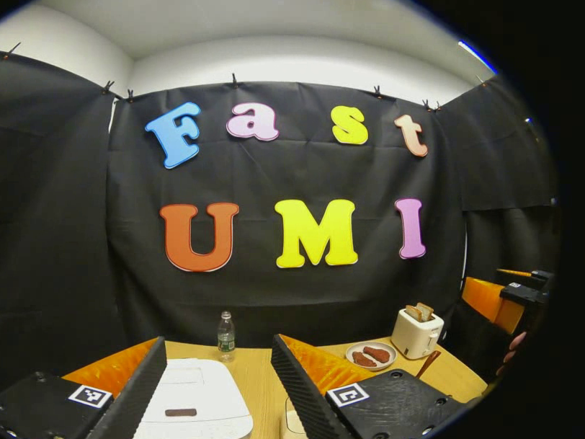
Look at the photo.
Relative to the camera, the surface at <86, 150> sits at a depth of 65.6 centimetres.
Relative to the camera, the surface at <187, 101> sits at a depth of 93.1 centimetres.
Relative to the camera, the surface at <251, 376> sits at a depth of 56.2 centimetres.
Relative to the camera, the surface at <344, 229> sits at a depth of 94.0 centimetres.
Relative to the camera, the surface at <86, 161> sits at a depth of 65.7 centimetres.
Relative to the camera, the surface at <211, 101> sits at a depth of 95.0 centimetres.
